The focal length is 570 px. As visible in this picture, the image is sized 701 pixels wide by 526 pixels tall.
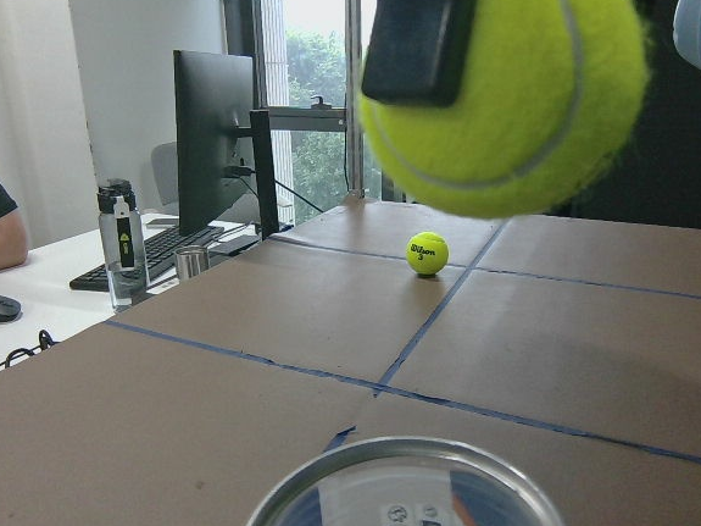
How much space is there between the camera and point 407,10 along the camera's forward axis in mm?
100

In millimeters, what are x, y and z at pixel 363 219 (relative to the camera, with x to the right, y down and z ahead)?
(30, -98, 1265)

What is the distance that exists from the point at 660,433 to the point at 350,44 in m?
1.03

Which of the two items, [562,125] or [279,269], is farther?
[279,269]

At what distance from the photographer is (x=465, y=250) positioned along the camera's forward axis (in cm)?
104.0

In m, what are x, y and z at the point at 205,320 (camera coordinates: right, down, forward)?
(-0.196, 0.077, 0.767)

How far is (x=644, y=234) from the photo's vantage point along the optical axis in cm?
112.5

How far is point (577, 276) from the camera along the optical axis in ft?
2.98

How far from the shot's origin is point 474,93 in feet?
0.34

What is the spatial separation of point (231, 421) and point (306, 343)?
173mm

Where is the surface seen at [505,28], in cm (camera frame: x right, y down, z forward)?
(2.8, -4.2, 10.1)

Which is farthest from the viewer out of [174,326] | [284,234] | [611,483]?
[284,234]

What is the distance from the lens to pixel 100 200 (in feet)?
3.20

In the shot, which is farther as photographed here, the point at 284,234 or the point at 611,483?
the point at 284,234

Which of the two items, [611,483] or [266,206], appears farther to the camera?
[266,206]

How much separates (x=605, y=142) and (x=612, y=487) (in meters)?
0.43

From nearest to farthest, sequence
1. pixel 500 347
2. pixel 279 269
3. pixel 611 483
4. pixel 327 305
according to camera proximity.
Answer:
1. pixel 611 483
2. pixel 500 347
3. pixel 327 305
4. pixel 279 269

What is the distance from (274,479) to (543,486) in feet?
0.72

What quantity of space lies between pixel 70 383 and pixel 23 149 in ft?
6.80

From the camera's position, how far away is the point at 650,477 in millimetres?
463

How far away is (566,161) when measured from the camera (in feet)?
0.36

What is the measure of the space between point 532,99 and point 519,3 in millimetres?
17

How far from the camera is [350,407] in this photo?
0.57m
